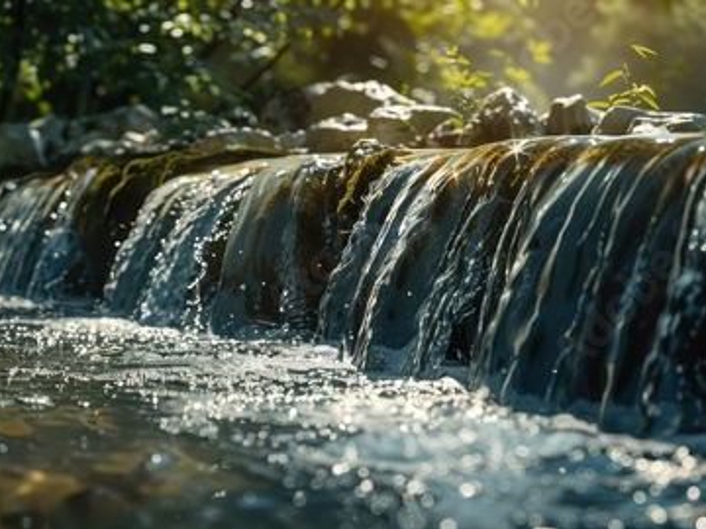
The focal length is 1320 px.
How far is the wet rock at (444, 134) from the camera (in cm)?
882.0
